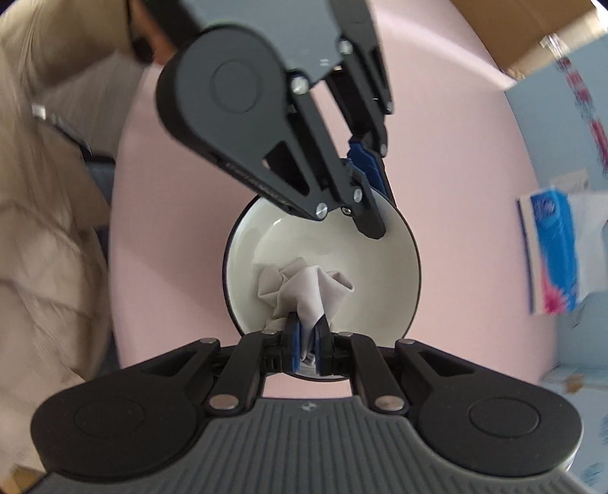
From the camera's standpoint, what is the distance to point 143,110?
16.8 centimetres

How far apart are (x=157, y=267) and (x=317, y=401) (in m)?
0.140

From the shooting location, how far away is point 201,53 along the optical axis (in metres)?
0.054

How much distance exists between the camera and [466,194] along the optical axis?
0.247 m

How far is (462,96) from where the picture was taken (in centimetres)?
28.8

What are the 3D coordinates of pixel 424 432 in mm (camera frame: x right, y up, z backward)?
(24, -38, -44)

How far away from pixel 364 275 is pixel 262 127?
0.387 feet

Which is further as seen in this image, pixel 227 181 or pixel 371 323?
pixel 227 181

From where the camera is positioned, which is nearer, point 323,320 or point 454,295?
point 323,320

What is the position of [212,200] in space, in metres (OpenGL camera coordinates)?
(-0.059, 0.030, -0.171)

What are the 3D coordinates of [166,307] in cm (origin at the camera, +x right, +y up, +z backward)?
(-8.5, -3.7, -15.6)

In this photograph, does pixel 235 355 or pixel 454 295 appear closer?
pixel 235 355

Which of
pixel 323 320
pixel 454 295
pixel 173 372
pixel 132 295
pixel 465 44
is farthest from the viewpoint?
pixel 465 44

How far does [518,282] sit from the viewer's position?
0.260 meters

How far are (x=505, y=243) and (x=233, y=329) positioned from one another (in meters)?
0.292

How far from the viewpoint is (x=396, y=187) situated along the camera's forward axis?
217 mm

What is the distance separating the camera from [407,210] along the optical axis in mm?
217

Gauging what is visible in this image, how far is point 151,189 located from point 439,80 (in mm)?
341

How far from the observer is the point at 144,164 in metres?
0.165

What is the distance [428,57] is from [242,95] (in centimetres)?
35.2

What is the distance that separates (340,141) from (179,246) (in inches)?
5.64

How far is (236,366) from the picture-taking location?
73 millimetres

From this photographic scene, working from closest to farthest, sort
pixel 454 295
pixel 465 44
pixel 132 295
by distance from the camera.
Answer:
pixel 132 295, pixel 454 295, pixel 465 44
